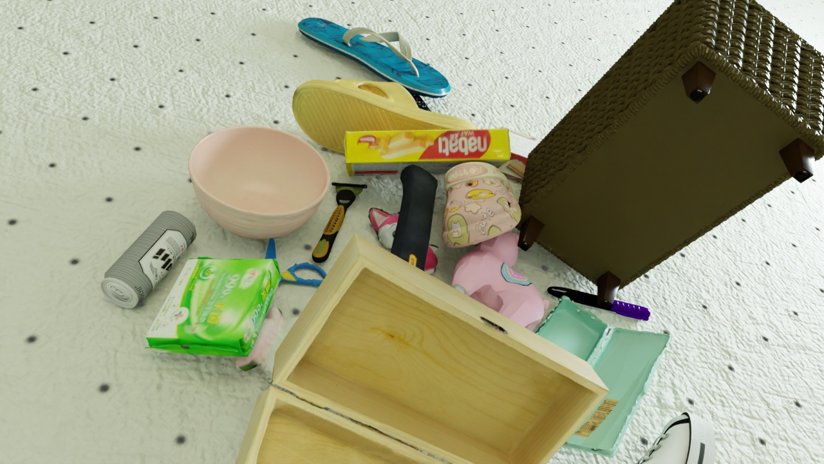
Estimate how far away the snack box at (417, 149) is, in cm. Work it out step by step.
Edges: (344, 154), (510, 148)
True span parallel to the image plane ≈ 21.0 cm
Apparent span = √((510 - 344)² + (154 - 148)²) = 166 px
Focal length ≈ 590 px
Distance = focal length · true span / apparent span = 590 · 21.0 / 166 = 74.6 cm
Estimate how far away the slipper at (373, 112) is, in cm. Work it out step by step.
Edges: (297, 123), (472, 124)
True span parallel to the image plane ≈ 24.0 cm
Apparent span = √((472 - 297)² + (124 - 123)²) = 175 px
Distance = focal length · true span / apparent span = 590 · 24.0 / 175 = 80.9 cm
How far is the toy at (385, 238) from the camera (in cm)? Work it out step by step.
Edges: (369, 210), (434, 272)
True span parallel to the image plane ≈ 10.7 cm
Apparent span = √((434 - 369)² + (272 - 210)²) = 90 px
Distance = focal length · true span / apparent span = 590 · 10.7 / 90 = 70.1 cm
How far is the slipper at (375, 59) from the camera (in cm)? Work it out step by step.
Edges: (306, 18), (448, 93)
True span parallel to the image plane ≈ 26.3 cm
Apparent span = √((448 - 306)² + (93 - 18)²) = 161 px
Distance = focal length · true span / apparent span = 590 · 26.3 / 161 = 96.4 cm
